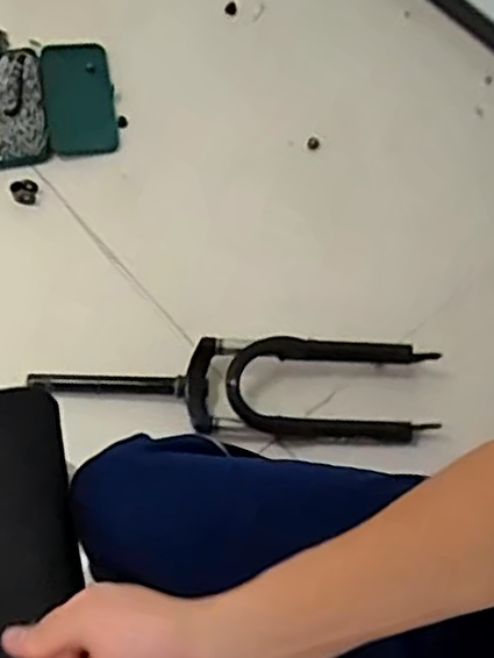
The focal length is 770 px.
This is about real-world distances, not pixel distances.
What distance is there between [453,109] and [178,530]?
1.14 m

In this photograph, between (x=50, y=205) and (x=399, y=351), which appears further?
(x=50, y=205)

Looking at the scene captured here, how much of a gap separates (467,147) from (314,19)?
37.6 centimetres

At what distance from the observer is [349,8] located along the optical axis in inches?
60.44

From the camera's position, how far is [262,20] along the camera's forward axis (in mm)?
1554

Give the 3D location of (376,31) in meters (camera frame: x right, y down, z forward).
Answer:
(0.235, -0.537, 1.521)

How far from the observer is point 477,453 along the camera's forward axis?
1.355 ft

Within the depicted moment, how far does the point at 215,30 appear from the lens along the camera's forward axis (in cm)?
155.4

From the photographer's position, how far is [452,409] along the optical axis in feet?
3.77

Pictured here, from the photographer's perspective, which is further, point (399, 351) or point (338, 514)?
point (399, 351)

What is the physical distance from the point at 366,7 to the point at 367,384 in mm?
759

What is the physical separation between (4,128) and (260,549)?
106.7 cm

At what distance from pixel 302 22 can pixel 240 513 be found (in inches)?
47.79

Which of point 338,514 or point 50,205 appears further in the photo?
point 50,205

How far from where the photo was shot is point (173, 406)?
45.26 inches

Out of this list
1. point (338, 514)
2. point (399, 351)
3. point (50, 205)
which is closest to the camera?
point (338, 514)

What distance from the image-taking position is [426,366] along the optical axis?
1.19 metres

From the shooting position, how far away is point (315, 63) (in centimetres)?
155.8

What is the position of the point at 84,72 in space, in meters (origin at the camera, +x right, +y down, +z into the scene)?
(-0.298, -0.455, 1.456)

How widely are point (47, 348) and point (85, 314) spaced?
0.08 metres

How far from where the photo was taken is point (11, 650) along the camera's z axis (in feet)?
1.24

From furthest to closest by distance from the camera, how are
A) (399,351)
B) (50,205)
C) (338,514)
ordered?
(50,205) > (399,351) > (338,514)

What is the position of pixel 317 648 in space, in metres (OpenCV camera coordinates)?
(0.036, 0.161, 0.369)
